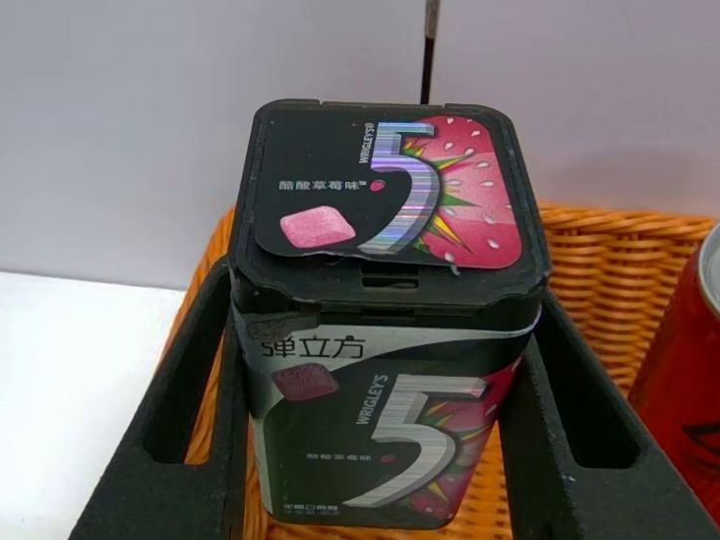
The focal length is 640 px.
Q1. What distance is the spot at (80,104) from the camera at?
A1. Around 279 millimeters.

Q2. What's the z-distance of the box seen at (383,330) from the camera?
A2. Around 91 millimeters.

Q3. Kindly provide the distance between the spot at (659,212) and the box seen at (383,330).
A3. Around 225 millimeters.

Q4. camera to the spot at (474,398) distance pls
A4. Around 103 millimeters.

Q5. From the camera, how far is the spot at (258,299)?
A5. Around 89 millimeters.

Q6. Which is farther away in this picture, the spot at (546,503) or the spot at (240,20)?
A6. The spot at (240,20).

